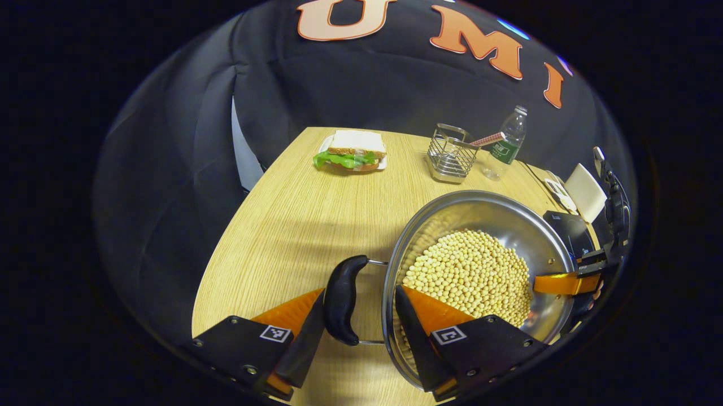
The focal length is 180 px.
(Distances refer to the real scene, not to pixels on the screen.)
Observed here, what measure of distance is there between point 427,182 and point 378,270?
209mm

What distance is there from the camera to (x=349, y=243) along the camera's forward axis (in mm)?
210

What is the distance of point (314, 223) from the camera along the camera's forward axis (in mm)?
228

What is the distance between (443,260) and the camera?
0.182m

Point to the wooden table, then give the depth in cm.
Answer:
[294,225], 22.2 cm

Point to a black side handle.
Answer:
[342, 298]

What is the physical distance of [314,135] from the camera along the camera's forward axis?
0.443 m

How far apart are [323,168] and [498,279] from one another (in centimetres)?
34.4

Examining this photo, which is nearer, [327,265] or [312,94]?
[327,265]

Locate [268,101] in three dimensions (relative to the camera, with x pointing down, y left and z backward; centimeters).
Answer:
(-36.3, 28.7, -41.1)

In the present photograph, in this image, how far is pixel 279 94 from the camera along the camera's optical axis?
1.322 feet

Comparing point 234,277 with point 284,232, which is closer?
point 234,277

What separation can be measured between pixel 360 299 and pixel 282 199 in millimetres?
193

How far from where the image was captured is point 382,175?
318 millimetres

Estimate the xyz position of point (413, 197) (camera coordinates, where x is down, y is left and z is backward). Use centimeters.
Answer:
(-1.4, -8.5, -28.2)

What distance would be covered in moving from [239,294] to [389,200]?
253mm

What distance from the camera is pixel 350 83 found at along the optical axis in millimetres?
381

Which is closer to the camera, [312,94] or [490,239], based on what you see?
[490,239]

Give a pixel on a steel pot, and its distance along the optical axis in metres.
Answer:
[479,211], 0.189 metres

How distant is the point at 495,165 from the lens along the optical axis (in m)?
0.331
